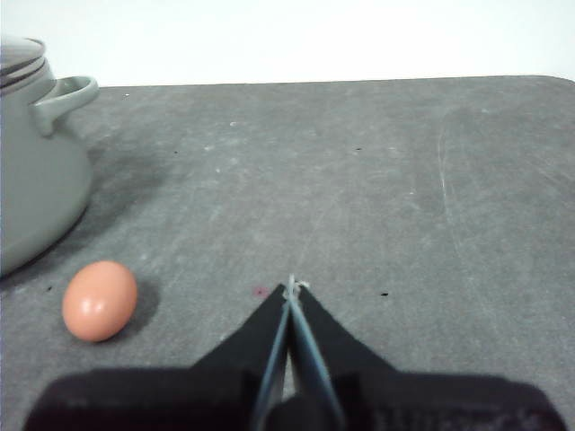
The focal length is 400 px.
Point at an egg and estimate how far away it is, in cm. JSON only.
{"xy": [99, 300], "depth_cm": 24.7}
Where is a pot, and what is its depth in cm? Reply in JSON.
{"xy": [36, 171], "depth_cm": 29.8}
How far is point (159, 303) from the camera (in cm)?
29.0
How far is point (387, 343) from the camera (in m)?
0.253
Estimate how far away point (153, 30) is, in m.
0.693
